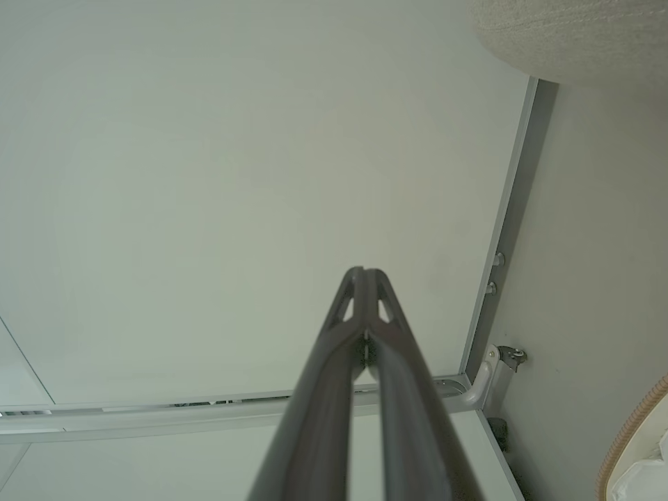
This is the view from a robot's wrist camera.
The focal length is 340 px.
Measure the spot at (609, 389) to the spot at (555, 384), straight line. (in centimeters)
16.1 centimeters.
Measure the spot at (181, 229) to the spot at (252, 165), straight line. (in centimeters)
20.6 centimeters.
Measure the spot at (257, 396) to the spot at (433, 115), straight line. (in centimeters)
89.5 centimeters.
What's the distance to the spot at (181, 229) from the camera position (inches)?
29.7 inches.
